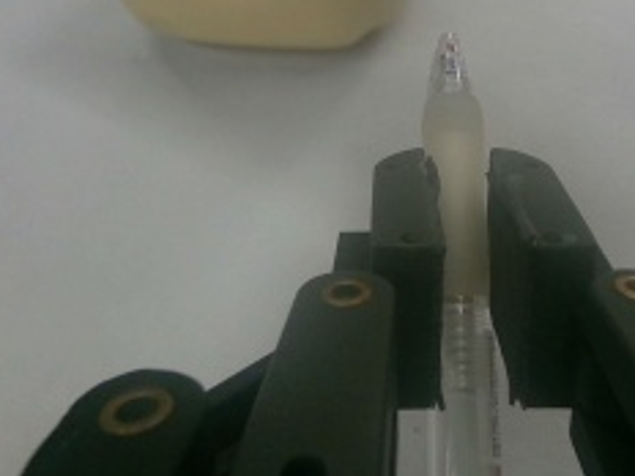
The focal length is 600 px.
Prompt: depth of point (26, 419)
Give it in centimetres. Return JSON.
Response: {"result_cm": 14.7}

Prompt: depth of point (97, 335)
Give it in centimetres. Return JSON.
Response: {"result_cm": 15.2}

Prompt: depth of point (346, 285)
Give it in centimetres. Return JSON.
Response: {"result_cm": 7.8}

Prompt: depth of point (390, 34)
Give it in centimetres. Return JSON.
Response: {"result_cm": 17.2}

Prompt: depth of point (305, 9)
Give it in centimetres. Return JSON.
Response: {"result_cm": 15.1}

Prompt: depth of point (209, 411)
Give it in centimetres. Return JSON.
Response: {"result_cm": 6.4}

